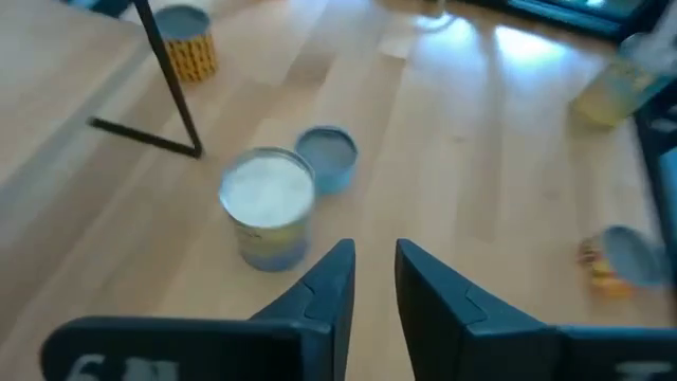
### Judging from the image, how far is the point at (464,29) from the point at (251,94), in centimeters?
Straight line: 36.0cm.

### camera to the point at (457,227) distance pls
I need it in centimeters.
35.9cm, roughly.

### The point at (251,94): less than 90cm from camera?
Yes.

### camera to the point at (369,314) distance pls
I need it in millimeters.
304mm or so.

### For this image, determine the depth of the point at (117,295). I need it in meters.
The point at (117,295) sits about 0.286m away.

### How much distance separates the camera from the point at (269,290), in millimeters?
It's roughly 304mm from the lens.

